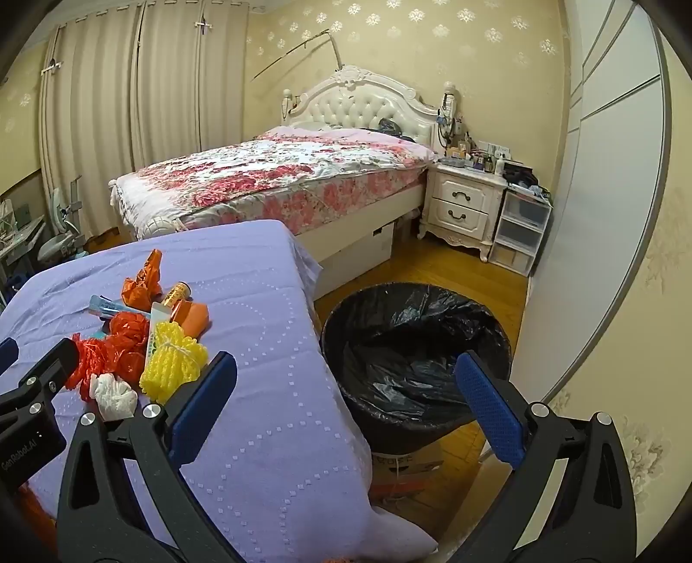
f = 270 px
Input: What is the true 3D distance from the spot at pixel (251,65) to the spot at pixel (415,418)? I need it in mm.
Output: 3794 millimeters
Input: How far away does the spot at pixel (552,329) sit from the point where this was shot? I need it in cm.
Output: 58.8 centimeters
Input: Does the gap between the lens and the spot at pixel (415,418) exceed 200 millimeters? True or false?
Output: true
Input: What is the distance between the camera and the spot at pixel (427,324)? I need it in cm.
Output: 42.4 centimeters
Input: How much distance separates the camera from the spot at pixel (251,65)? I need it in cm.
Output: 240.6 centimeters
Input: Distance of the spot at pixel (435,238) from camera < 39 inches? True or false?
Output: false
